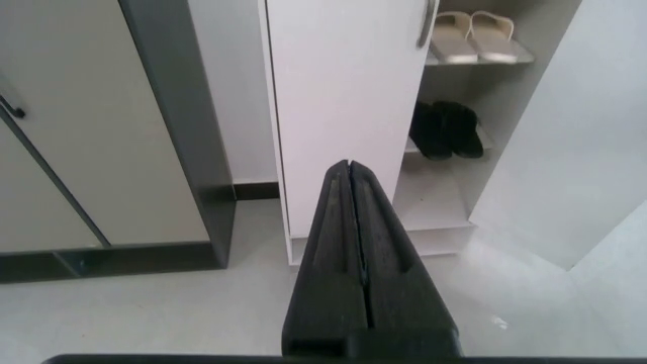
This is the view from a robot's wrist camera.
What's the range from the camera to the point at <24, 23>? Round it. Its depth is about 17 inches.
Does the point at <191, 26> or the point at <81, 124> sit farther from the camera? I think the point at <191, 26>.
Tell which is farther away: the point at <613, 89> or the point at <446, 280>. The point at <446, 280> is the more distant one.
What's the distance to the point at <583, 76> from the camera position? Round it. Maybe 20 inches.
